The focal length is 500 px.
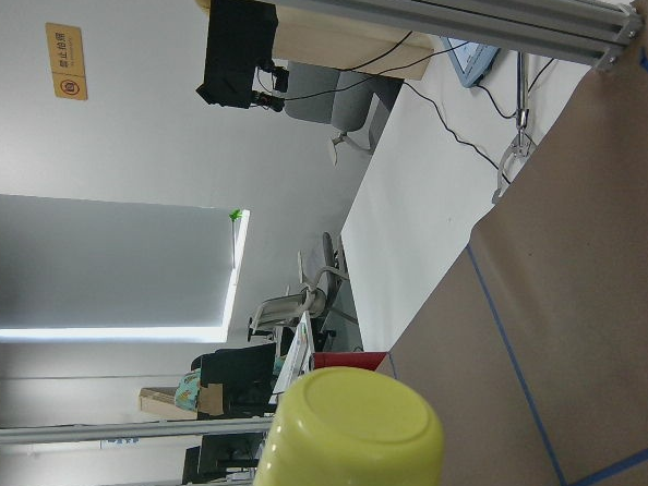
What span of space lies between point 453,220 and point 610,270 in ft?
1.797

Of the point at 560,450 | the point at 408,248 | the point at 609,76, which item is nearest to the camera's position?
the point at 609,76

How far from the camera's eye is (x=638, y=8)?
1.792ft

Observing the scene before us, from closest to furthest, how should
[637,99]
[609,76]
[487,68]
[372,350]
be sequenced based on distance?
[637,99]
[609,76]
[487,68]
[372,350]

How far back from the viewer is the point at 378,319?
1505mm

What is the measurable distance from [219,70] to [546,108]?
2.471 feet

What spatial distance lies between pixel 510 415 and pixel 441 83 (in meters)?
0.786

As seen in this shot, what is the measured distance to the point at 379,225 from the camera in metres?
1.543

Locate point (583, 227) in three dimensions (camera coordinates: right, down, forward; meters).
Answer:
(0.322, -0.020, 0.621)

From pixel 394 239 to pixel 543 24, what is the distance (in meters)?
0.923

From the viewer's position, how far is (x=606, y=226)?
1.929 feet

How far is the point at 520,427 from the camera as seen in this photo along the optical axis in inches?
28.23

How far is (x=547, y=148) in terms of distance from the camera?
68.9 centimetres

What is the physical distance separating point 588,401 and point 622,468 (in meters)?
0.078

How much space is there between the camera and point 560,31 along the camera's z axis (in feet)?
1.752

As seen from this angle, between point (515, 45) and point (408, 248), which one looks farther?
point (408, 248)

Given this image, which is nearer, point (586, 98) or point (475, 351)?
point (586, 98)

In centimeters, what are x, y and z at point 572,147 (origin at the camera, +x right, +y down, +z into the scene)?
(32.0, -12.3, 64.4)

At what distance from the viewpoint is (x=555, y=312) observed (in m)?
0.661

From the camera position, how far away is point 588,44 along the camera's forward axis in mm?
551

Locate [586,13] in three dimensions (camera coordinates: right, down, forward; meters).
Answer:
(0.277, -0.243, 0.524)

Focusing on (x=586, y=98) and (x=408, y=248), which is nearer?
(x=586, y=98)

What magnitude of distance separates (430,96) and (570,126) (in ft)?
2.118
